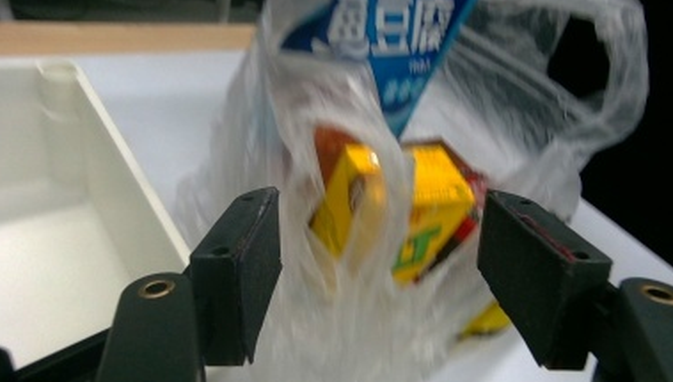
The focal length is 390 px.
- Estimate how far from the lens the spot at pixel (41, 302) is.
A) 10.1 centimetres
B) 19.6 centimetres
- B
- What's the z-distance of the spot at pixel (544, 214) from the camera?
A) 34.0 centimetres
B) 17.0 centimetres
C) 8.4 centimetres
D) 4.2 centimetres
- C
- Looking at this photo, what's the depth of the spot at pixel (418, 82)?
A) 14.1 centimetres
B) 29.0 centimetres
C) 122.0 centimetres
D) 59.4 centimetres
- B
- I'm trying to tell which is farther from the camera, the spot at pixel (528, 326) or the spot at pixel (18, 139).
A) the spot at pixel (528, 326)
B) the spot at pixel (18, 139)
- B
